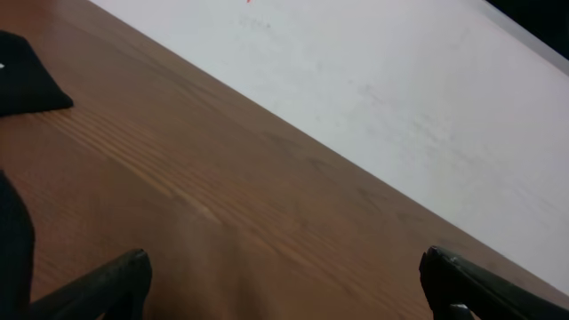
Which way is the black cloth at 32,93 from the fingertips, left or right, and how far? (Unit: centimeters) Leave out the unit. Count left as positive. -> 27.4
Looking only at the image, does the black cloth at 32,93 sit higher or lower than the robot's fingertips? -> higher
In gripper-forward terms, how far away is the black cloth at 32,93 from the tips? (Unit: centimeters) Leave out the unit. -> 23.7
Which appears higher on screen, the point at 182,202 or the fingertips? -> the point at 182,202
